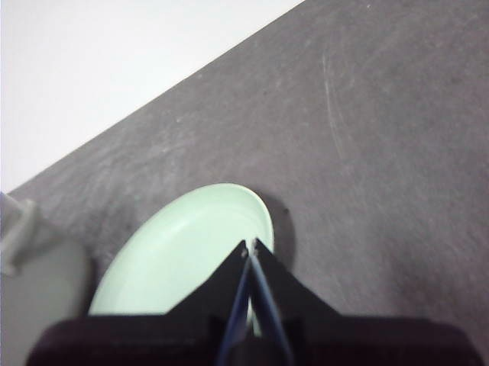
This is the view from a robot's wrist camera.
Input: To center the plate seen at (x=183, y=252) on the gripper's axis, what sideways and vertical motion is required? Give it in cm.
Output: left: 6.7 centimetres and down: 12.1 centimetres
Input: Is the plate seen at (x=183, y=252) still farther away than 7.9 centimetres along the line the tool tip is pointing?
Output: yes
